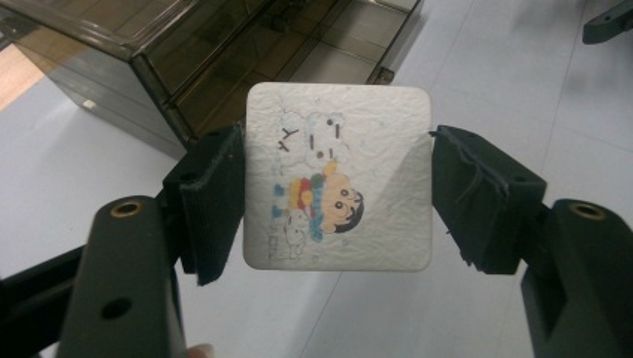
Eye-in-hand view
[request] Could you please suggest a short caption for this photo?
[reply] Gripper holding a square cartoon coaster
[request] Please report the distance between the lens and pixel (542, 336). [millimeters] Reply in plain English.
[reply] Roughly 65 mm.
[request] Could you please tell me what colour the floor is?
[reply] Light grey
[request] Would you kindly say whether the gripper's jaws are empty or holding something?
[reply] The gripper's jaws are holding something between them.
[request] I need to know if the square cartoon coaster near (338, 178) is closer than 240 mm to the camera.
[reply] yes
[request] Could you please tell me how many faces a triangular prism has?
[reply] Five faces
